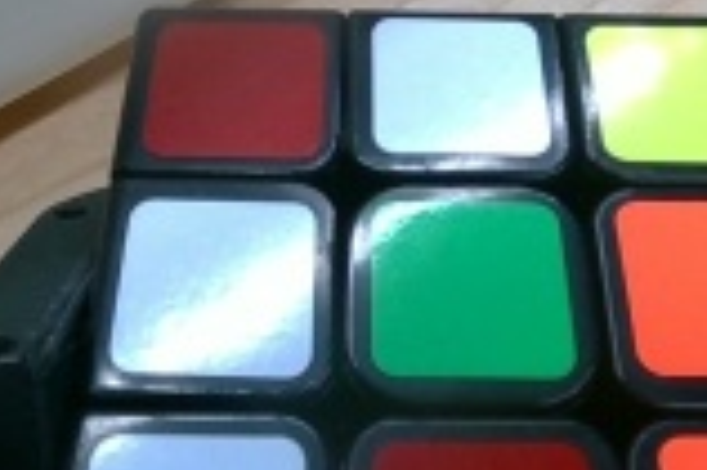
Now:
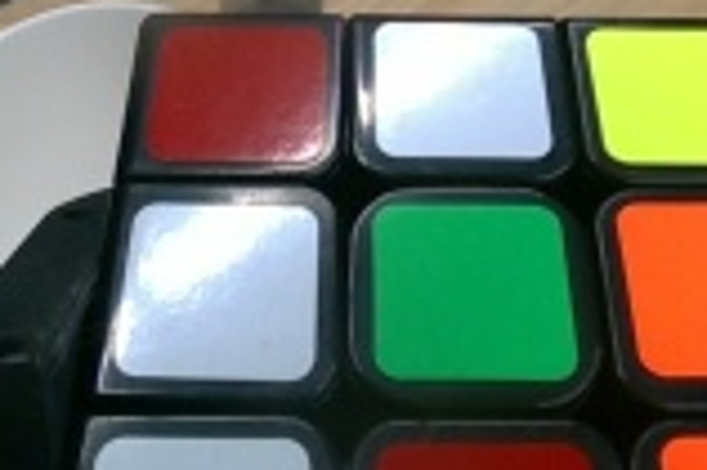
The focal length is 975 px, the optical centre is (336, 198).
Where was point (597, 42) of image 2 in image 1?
moved
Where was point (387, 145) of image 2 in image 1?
moved
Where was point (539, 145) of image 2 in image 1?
moved
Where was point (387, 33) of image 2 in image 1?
moved
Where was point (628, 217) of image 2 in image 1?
moved
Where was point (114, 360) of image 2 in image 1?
moved
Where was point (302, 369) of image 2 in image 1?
moved
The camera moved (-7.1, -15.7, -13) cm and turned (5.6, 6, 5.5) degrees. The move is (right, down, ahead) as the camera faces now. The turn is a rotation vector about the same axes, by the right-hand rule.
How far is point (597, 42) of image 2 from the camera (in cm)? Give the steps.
Match in image 1: it moved, so can't triangulate
Depth by eye: about 9.4 cm
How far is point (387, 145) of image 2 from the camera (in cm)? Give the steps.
Match in image 1: it moved, so can't triangulate
Depth by eye: about 8.8 cm
